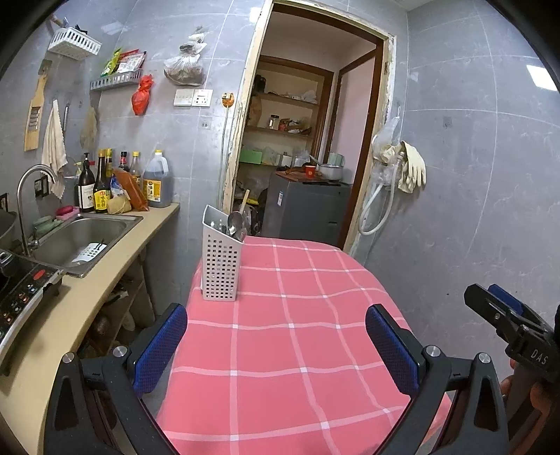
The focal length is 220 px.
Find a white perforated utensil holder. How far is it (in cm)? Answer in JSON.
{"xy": [220, 250], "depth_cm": 37.7}
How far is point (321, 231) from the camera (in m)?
1.548
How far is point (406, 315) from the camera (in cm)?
84.2
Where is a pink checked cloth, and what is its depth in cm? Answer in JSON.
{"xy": [280, 368], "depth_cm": 28.5}
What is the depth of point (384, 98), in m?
0.859
